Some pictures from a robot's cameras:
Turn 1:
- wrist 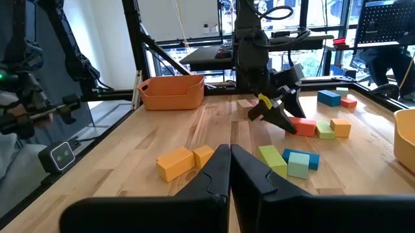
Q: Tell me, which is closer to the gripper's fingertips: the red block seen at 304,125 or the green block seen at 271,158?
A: green block
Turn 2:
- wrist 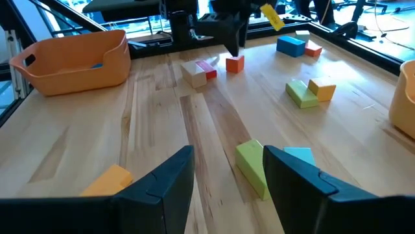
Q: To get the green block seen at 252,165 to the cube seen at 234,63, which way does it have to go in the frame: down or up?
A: up
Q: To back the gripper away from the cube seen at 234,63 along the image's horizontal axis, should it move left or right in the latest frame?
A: left
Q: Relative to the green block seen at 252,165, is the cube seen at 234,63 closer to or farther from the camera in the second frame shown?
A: farther
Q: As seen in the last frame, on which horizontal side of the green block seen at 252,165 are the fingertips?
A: left
